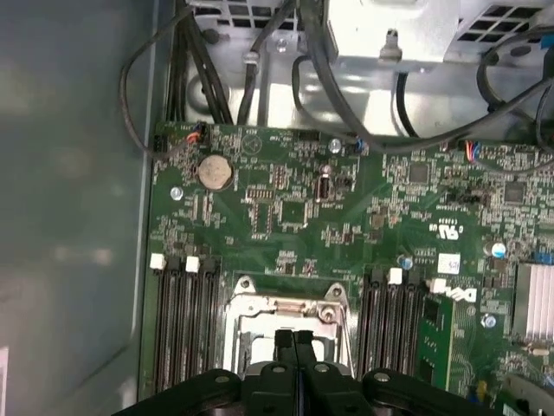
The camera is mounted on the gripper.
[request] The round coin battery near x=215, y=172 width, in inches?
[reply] 0.8 inches
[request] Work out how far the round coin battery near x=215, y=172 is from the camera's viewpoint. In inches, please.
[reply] 8.0 inches
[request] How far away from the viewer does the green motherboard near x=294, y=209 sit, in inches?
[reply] 8.2 inches
